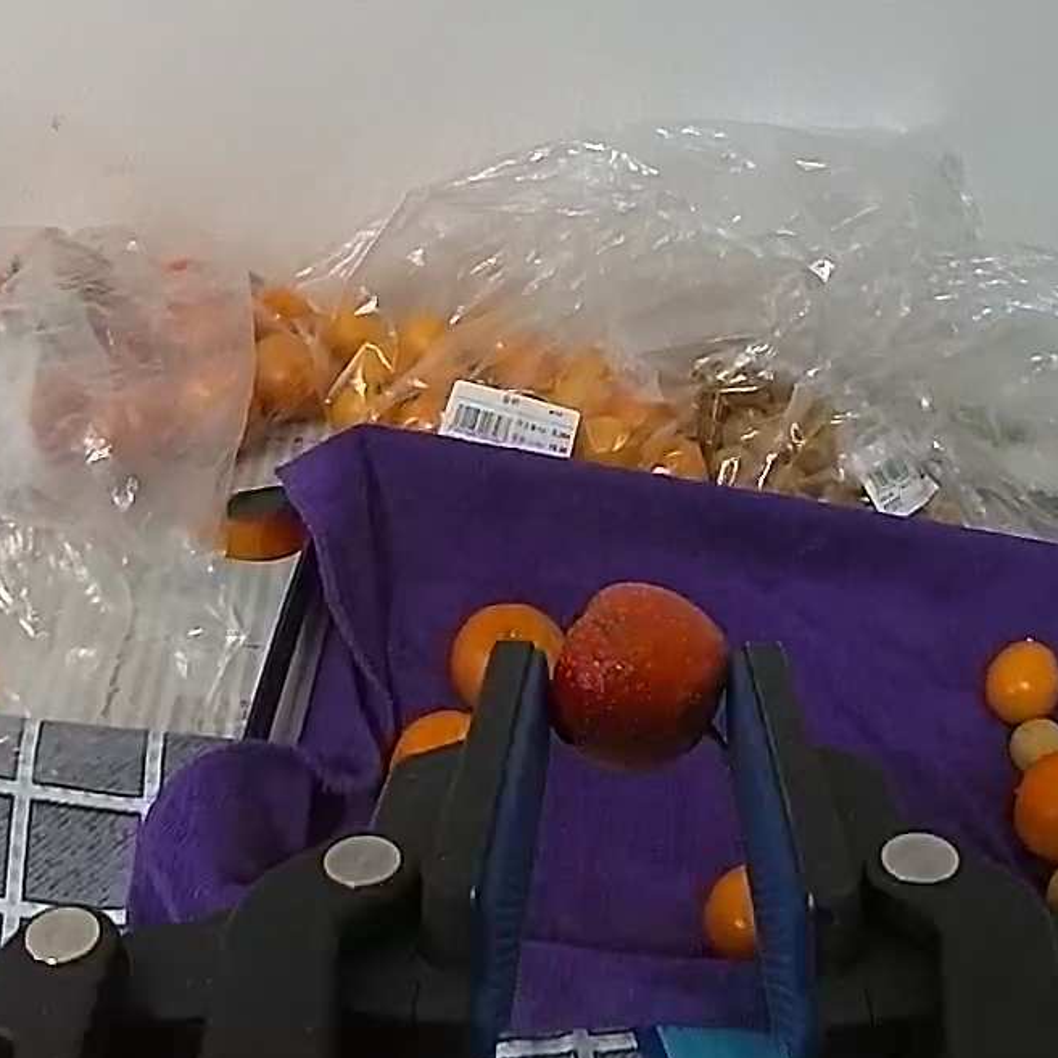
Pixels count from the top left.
Is the small red fruit @ x=636, y=678's width under 3 centimetres?

yes

I'm wondering how far the purple towel @ x=888, y=612 is from the small red fruit @ x=636, y=678. Round it. Use a full sentence.

Measured in 3D, the distance from the small red fruit @ x=636, y=678 to the purple towel @ x=888, y=612 is 32 centimetres.

Which one's nearer, the small red fruit @ x=636, y=678 or the purple towel? Use a full sentence.

For the small red fruit @ x=636, y=678 versus the purple towel, closer to the camera is the small red fruit.

